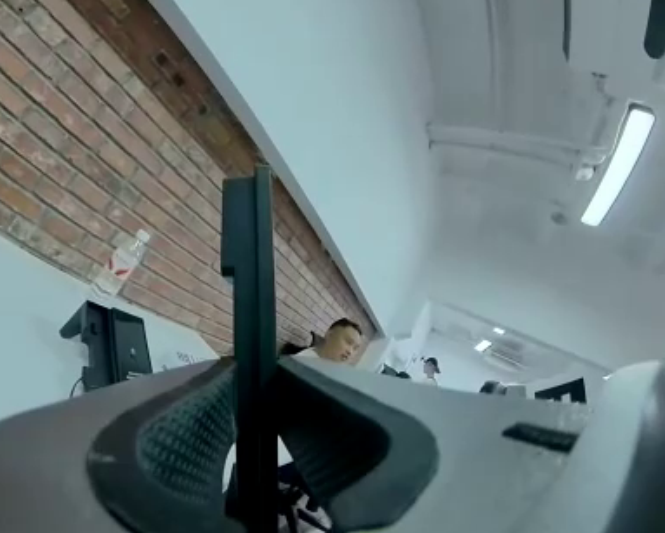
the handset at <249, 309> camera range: 10.4 centimetres
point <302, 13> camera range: 64.5 centimetres
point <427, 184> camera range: 248.4 centimetres
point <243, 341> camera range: 10.3 centimetres
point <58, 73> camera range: 27.7 centimetres
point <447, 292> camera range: 335.8 centimetres
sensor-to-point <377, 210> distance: 163.2 centimetres
